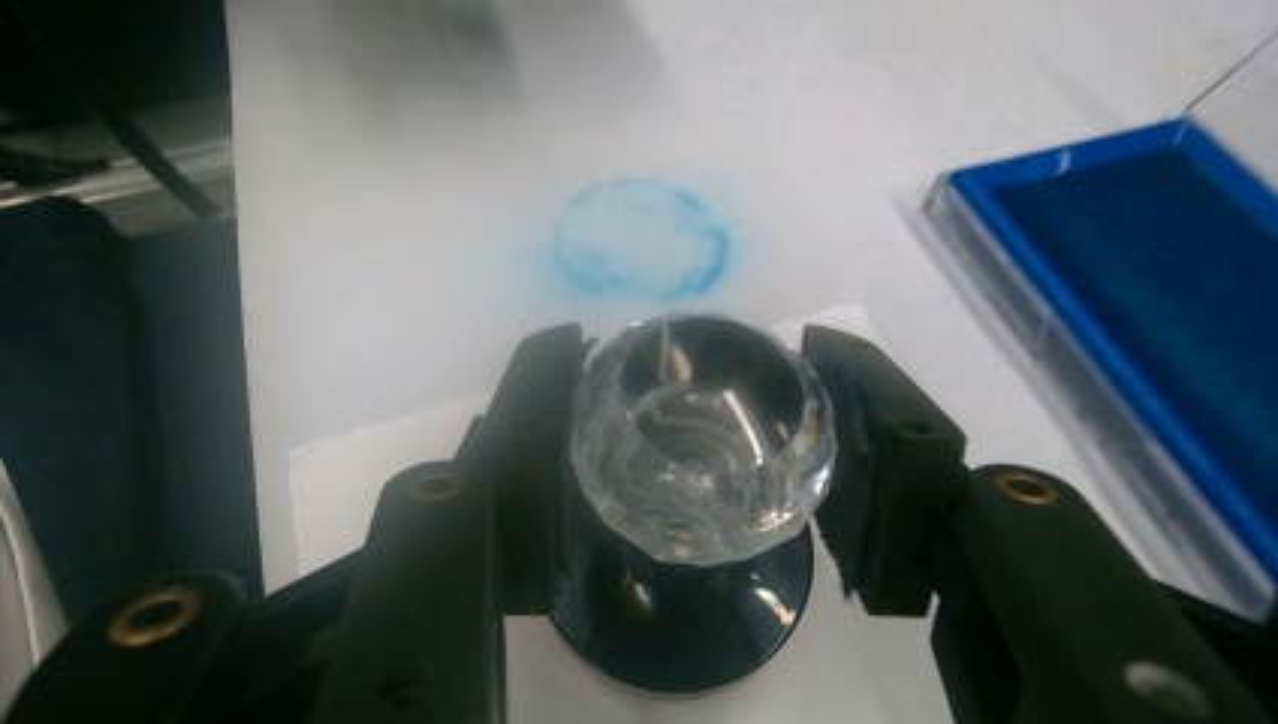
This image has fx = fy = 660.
Tell me the width of the stain in the real world. Answer: 4.9 cm
